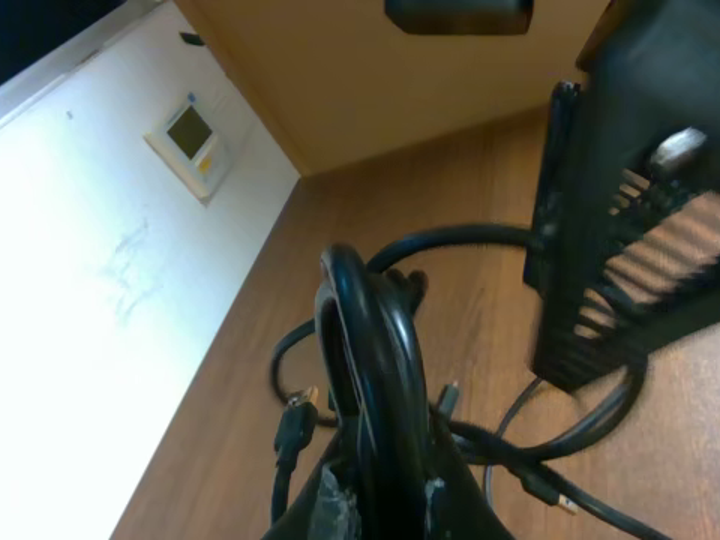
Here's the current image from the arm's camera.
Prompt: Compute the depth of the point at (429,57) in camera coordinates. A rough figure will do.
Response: 30 inches

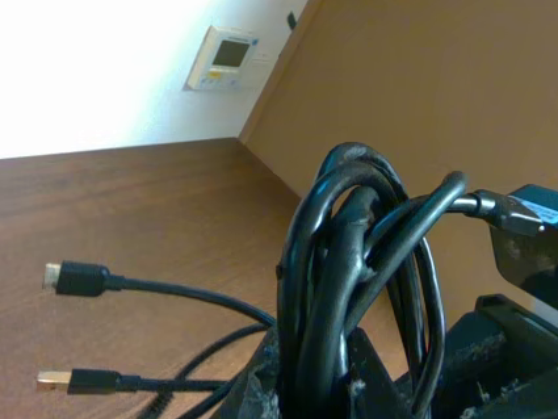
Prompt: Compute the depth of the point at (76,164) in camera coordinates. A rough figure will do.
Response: 28 inches

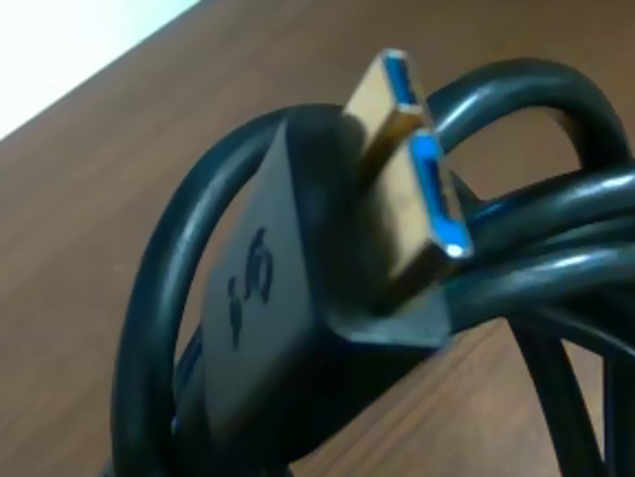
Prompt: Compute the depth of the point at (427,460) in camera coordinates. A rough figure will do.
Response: 16 inches

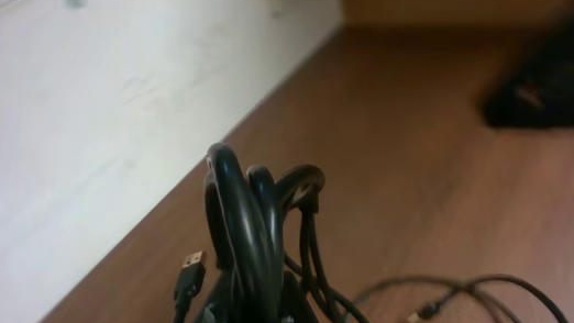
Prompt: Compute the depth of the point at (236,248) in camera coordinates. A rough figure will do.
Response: 3 inches

